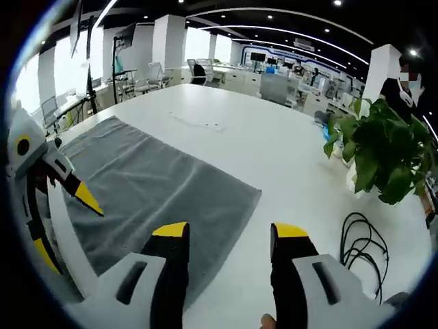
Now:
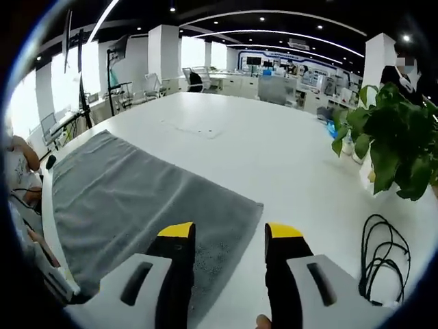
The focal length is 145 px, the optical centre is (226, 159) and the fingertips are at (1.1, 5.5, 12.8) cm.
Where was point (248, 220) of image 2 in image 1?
[248, 203]
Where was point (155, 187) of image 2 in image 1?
[168, 172]
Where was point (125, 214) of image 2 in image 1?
[141, 195]
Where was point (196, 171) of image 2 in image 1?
[206, 160]
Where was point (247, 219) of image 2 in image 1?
[248, 202]
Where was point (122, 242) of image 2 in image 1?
[138, 220]
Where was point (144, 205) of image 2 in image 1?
[159, 188]
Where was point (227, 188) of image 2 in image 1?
[232, 176]
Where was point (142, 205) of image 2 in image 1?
[157, 187]
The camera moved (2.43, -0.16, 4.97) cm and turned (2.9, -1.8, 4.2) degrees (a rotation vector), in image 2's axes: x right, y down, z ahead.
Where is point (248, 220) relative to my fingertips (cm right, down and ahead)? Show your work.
Match in image 1: (248, 203)
Lens distortion: too large to triangulate
Depth by eye ~ 21.1 cm
Right of the camera ~ 3.4 cm
Down from the camera ~ 9.5 cm
From the fingertips = (right, down, depth) - fingertips = (3.4, 9.5, 21.1) - (1.1, 5.5, 12.8) = (2.3, 4.0, 8.3) cm
Would closing now pinch that exact spot? no
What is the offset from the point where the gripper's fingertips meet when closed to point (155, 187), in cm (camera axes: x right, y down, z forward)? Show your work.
Match in image 1: (168, 172)
Lens distortion: too large to triangulate
Depth by eye ~ 25.6 cm
Right of the camera ~ -14.0 cm
Down from the camera ~ 5.4 cm
From the fingertips = (right, down, depth) - fingertips = (-14.0, 5.4, 25.6) - (1.1, 5.5, 12.8) = (-15.1, -0.1, 12.8) cm
Would closing now pinch that exact spot? no
